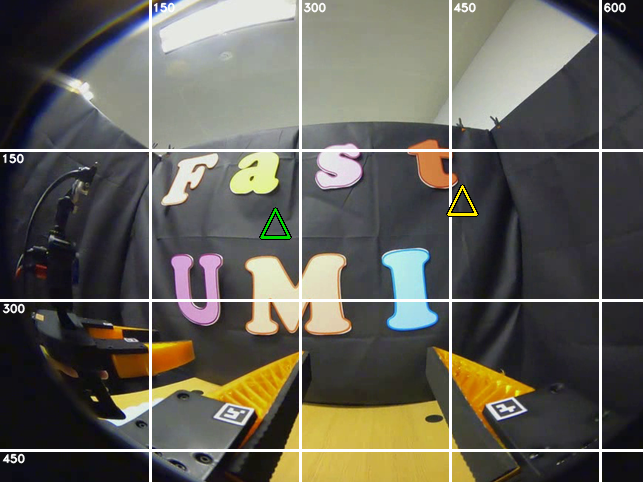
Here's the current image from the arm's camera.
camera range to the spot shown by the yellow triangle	782 mm
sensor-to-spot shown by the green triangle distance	878 mm
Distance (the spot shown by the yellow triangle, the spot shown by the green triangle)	722 mm
